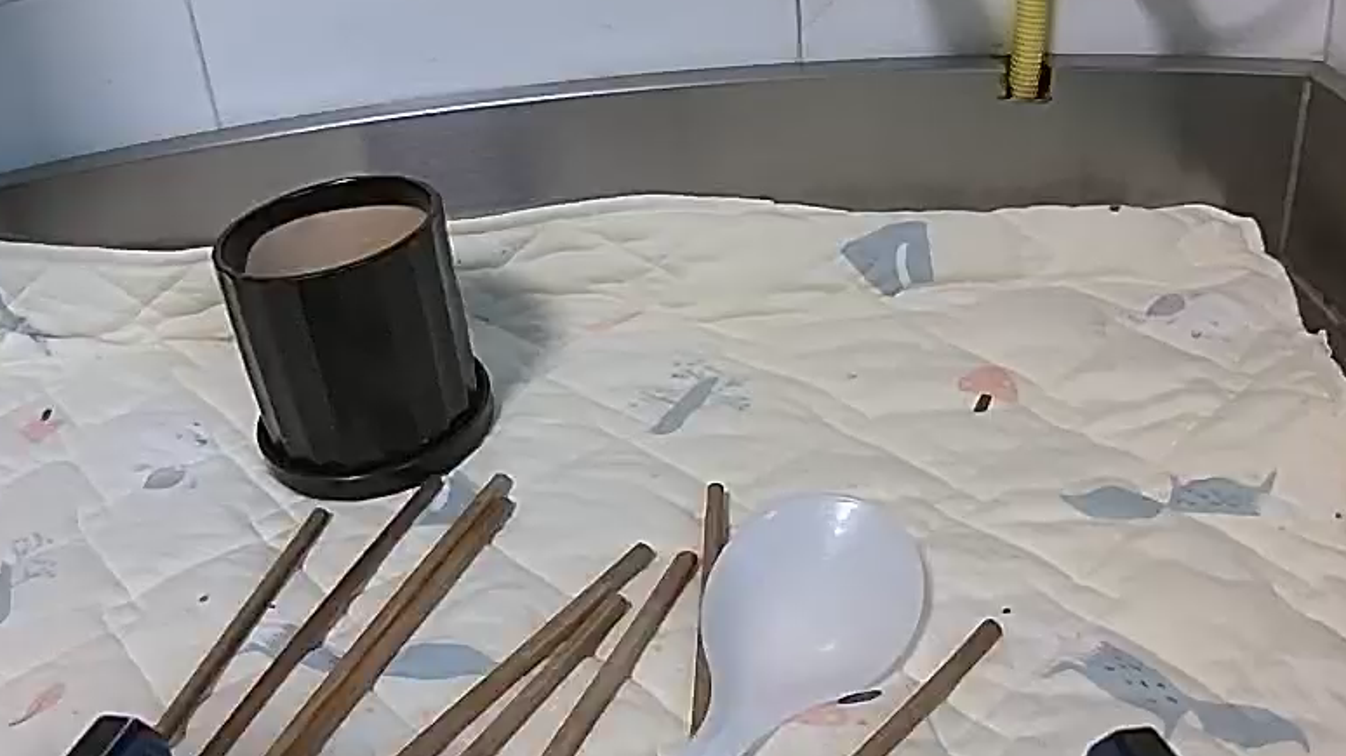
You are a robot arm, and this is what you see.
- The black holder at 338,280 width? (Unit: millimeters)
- 97 millimeters
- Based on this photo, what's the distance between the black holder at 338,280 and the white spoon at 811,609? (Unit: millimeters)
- 218 millimeters
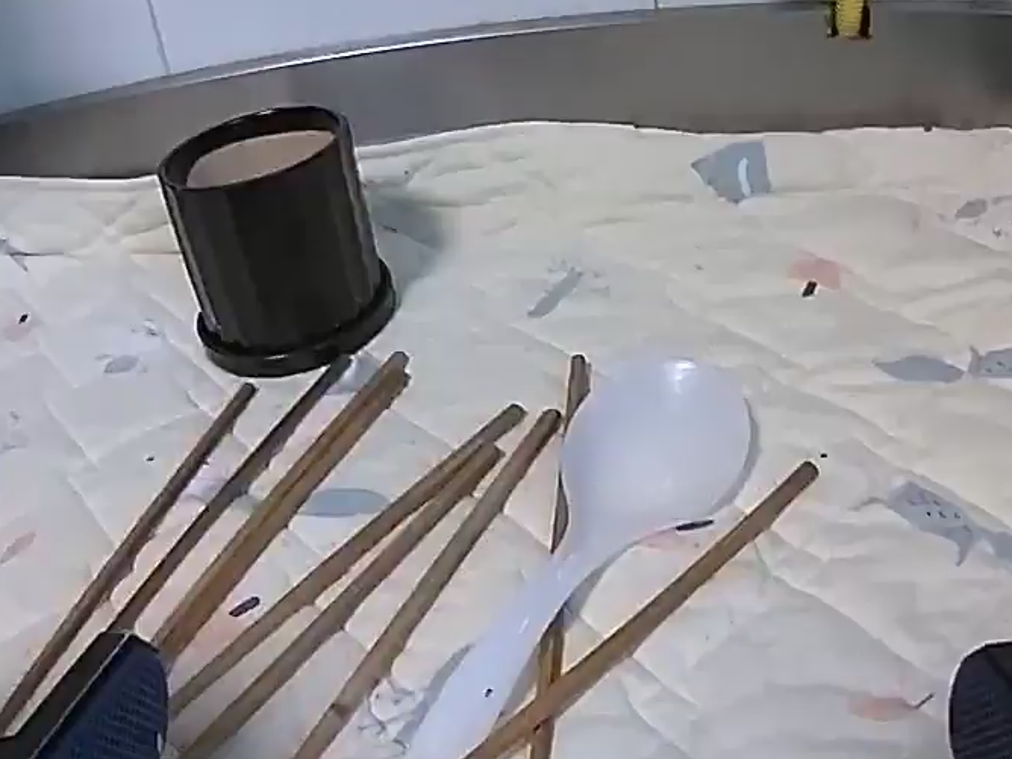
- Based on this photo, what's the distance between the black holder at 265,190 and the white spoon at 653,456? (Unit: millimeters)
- 216 millimeters
